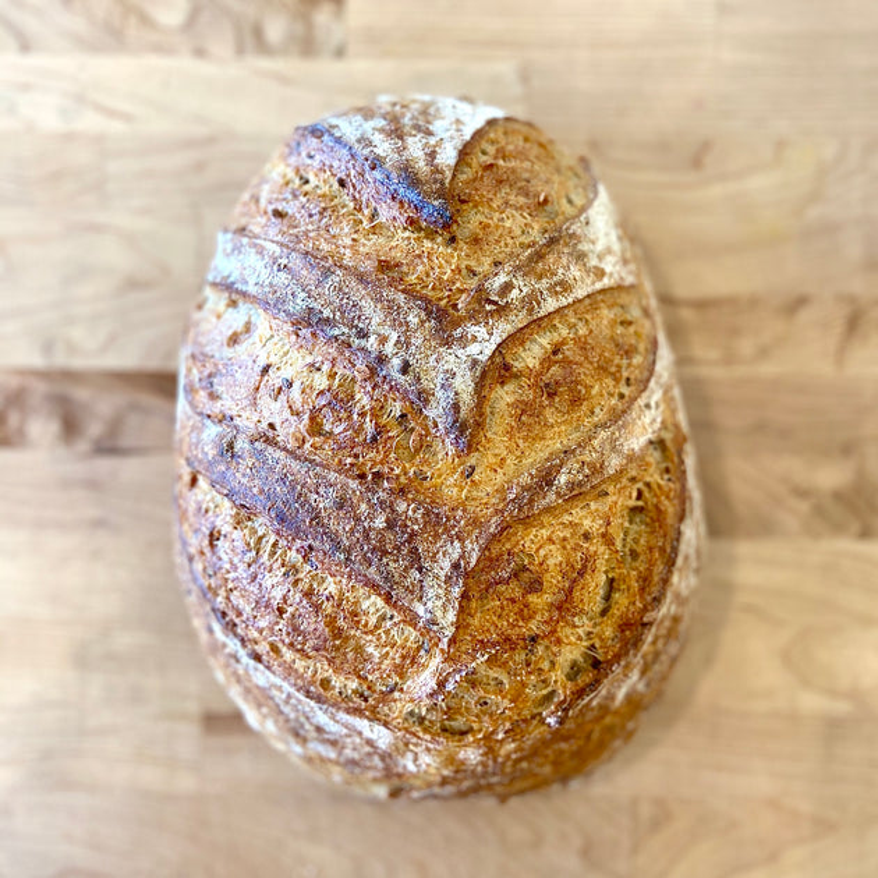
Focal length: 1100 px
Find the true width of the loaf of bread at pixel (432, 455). 17.6 centimetres.
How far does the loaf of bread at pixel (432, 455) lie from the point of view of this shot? 37.3 centimetres.
